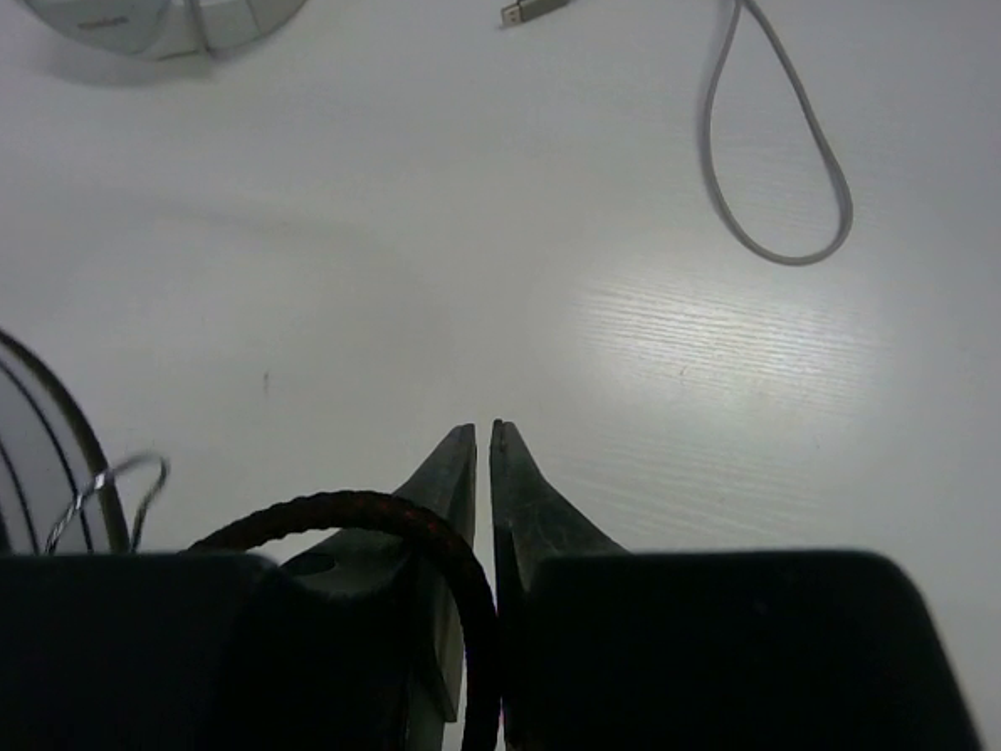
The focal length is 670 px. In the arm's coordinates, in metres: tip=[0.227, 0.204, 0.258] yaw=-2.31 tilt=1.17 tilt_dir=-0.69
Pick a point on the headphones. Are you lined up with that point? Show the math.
Headphones: pixel (143, 2)
Spot straight below the gripper: (548, 505)
Gap right in the image ~ -0.232 m
Gap up in the image ~ 0.297 m
Image right, in the arm's axes = (cos(yaw), sin(yaw)) = (cos(-2.31), sin(-2.31)) = (-0.674, -0.739)
Image up, in the arm's axes = (-sin(yaw), cos(yaw)) = (0.739, -0.674)
Move = gap right * image right + gap up * image up = -0.232 * (-0.674, -0.739) + 0.297 * (0.739, -0.674) = (0.376, -0.029) m
New position = tip + move = (0.227, 0.204) + (0.376, -0.029) = (0.603, 0.175) m
Length of the move = sqrt(0.376**2 + (-0.029)**2) = 0.377 m
Lined up (within 0.02 m)? 0.377 >= 0.02, so no
